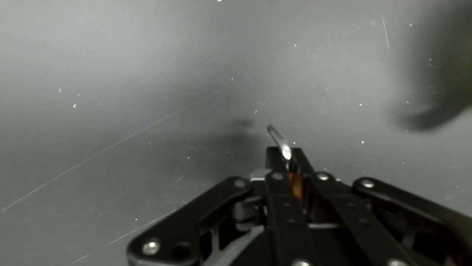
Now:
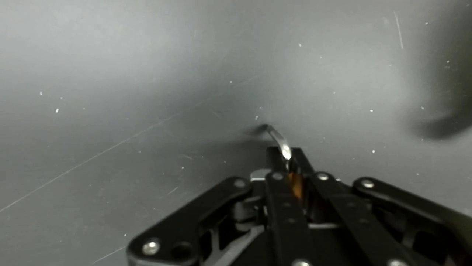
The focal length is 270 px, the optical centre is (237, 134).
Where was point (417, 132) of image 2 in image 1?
[402, 124]
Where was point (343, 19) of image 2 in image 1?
[334, 21]
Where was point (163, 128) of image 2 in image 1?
[170, 121]
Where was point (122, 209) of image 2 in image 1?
[133, 196]
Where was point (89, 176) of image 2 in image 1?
[103, 165]
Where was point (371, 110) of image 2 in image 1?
[360, 104]
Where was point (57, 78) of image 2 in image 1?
[74, 76]
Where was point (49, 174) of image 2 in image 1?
[67, 164]
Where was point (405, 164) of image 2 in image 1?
[392, 153]
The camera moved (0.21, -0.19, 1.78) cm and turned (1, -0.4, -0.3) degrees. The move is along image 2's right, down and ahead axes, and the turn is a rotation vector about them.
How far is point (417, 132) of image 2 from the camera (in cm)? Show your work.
Same point in image 1: (402, 124)
Lens distortion: small
Without the rotation = (402, 124) rotated by (-1, 0.4, 0.3) degrees = (405, 130)
Disparity in x = 405 - 417 = -12 px
Pixels from centre = 405 - 237 = 168 px
Depth = (focal length * move right - pixels from centre * move ahead) / disparity = (270 * 0.21 - 168 * 1.78) / (-12) = (56.7 - 299.04) / (-12) = -242.34 / (-12) = 20.2 cm
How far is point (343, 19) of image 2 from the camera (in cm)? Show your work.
Same point in image 1: (334, 21)
Lens distortion: small
Without the rotation = (334, 21) rotated by (-1, 0.4, 0.3) degrees = (336, 27)
Disparity in y = 27 - 19 = 8 px, too small to triangulate
Estimated depth: about 17.6 cm
